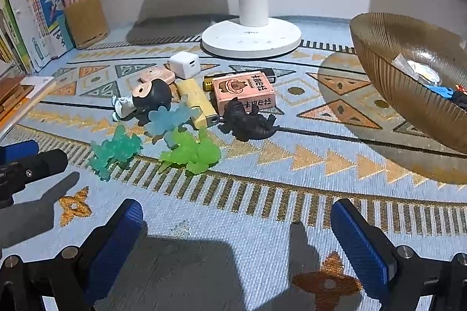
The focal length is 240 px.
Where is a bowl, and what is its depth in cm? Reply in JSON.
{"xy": [422, 106], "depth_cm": 13.7}
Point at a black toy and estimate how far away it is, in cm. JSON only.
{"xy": [246, 126], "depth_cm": 19.9}
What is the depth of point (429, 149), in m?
0.175
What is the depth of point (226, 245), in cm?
13.9
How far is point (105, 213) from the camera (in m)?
0.159
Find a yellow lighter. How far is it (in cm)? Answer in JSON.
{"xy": [188, 87], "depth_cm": 25.3}
